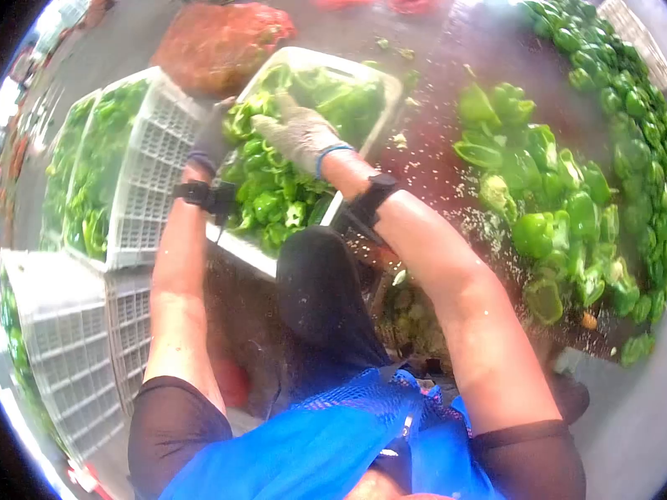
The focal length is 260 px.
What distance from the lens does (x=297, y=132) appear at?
283 mm

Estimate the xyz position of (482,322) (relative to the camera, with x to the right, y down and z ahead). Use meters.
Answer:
(0.126, 0.064, 0.187)

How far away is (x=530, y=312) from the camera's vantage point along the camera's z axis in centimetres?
38.4

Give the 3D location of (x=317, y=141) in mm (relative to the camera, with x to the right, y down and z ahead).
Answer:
(-21, -125, 277)

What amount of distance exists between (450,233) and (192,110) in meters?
0.748

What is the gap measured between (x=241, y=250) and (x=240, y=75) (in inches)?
21.60

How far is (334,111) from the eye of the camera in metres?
0.498

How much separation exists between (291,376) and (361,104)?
53.9 cm

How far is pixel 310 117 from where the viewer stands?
29.2 centimetres

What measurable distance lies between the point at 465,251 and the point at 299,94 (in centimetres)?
52.0

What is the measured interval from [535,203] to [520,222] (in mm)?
90

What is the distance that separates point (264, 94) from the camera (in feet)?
1.178

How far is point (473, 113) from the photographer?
1.131 ft

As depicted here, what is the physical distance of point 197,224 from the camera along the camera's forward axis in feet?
1.115

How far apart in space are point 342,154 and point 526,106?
1.232 ft

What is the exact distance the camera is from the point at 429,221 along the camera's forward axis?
233 millimetres

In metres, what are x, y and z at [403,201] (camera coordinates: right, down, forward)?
(0.070, -0.049, 0.250)

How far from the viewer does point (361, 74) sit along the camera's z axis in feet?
1.661
